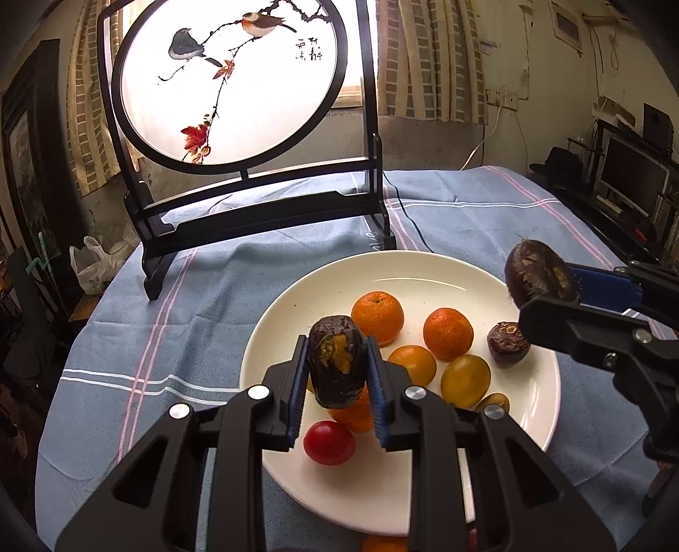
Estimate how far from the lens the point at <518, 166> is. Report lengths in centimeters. 93.2 cm
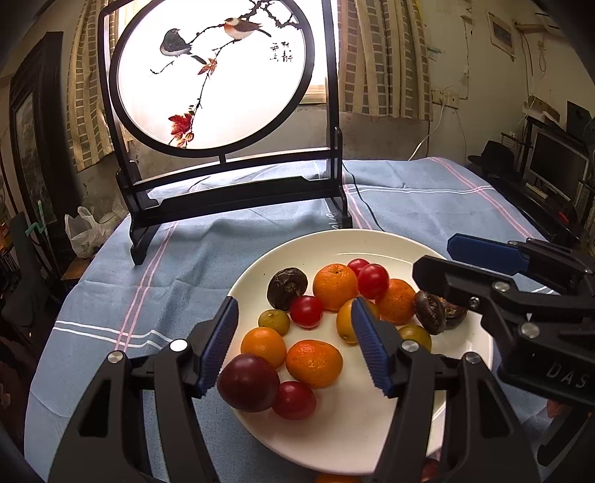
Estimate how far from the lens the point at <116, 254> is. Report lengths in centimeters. 31.6 cm
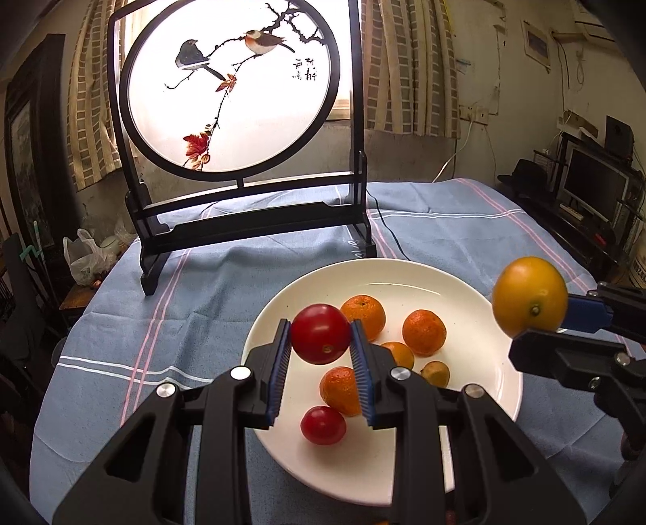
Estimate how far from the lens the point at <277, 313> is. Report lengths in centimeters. 24.1 cm
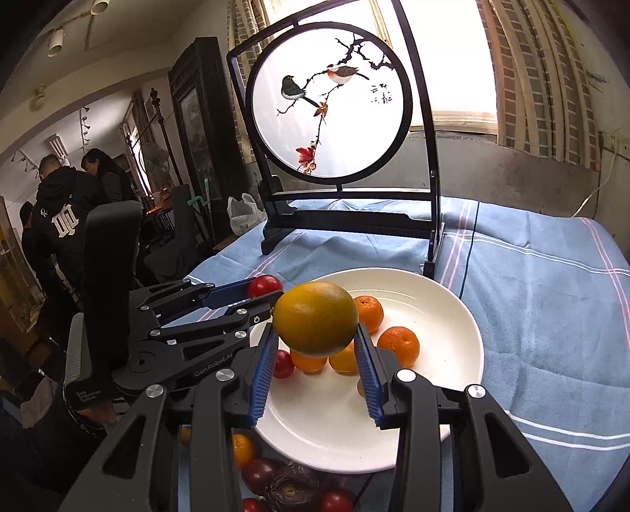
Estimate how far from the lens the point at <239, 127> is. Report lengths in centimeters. 103.0 cm
